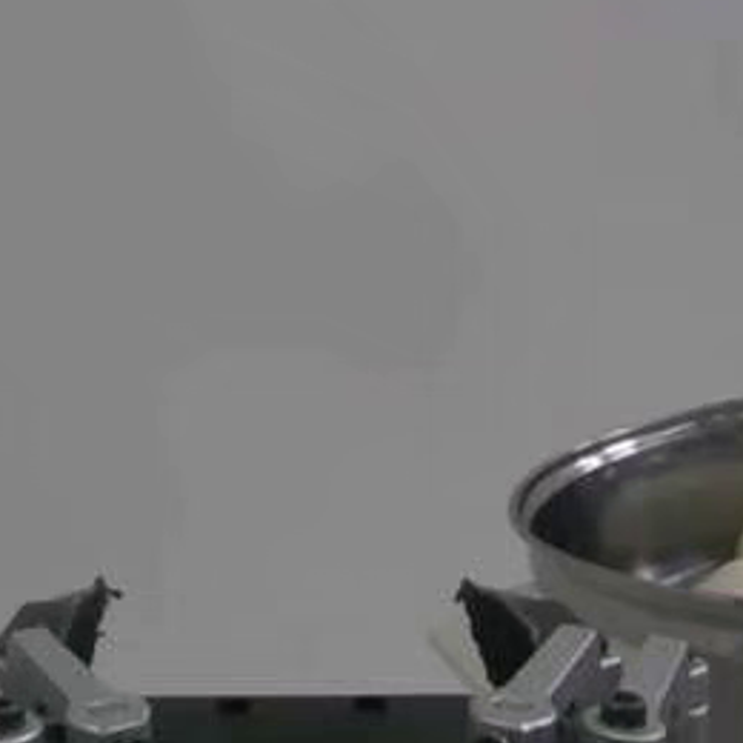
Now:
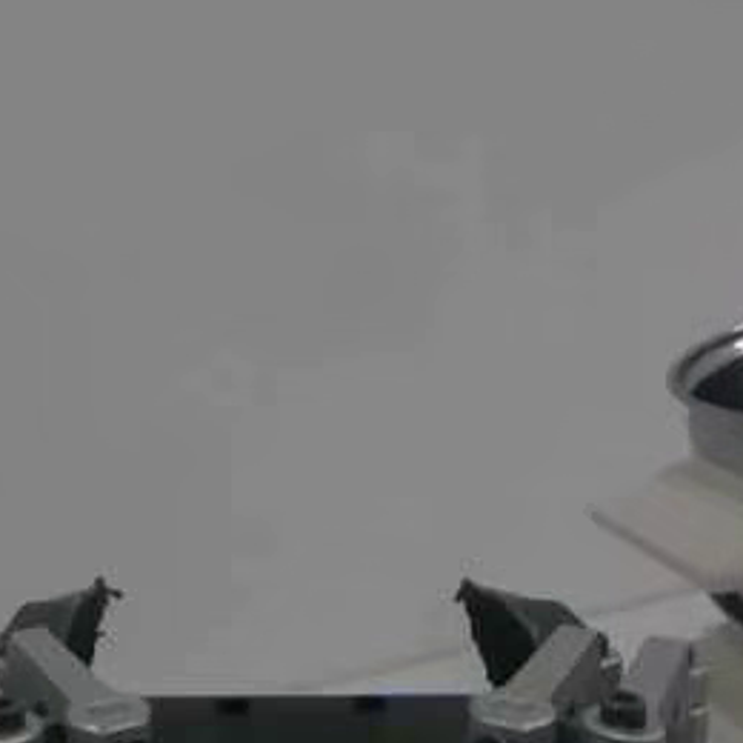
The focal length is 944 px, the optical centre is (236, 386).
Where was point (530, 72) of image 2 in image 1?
[419, 172]
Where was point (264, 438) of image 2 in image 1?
[156, 522]
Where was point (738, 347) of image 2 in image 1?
[579, 466]
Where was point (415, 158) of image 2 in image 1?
[309, 251]
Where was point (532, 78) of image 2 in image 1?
[422, 178]
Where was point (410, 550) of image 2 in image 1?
[301, 634]
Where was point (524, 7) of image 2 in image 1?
[414, 110]
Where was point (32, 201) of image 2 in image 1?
out of view
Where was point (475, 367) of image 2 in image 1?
[366, 455]
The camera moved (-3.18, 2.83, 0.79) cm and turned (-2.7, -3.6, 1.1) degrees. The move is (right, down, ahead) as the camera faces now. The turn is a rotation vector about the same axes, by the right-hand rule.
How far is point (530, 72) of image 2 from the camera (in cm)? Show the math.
Same point in image 1: (419, 172)
Lens distortion: small
With the camera's turn undone = (419, 172) rotated by (2.7, 3.6, -1.1) degrees = (479, 117)
Shift in x = 479 - 530 = -51 px
Pixels from centre = 479 - 236 = 243 px
Depth = (focal length * move right - pixels from centre * move ahead) / shift = (944 * (-3.18) - 243 * 0.79) / (-51) = (-3001.92 - 191.97) / (-51) = -3193.89 / (-51) = 62.6 cm
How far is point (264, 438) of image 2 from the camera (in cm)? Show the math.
Same point in image 1: (156, 522)
Lens distortion: small
With the camera's turn undone = (156, 522) rotated by (2.7, 3.6, -1.1) degrees = (218, 477)
Shift in x = 218 - 264 = -46 px
Pixels from centre = 218 - 236 = -18 px
Depth = (focal length * move right - pixels from centre * move ahead) / shift = (944 * (-3.18) - (-18) * 0.79) / (-46) = (-3001.92 - (-14.22)) / (-46) = -2987.7 / (-46) = 65.0 cm
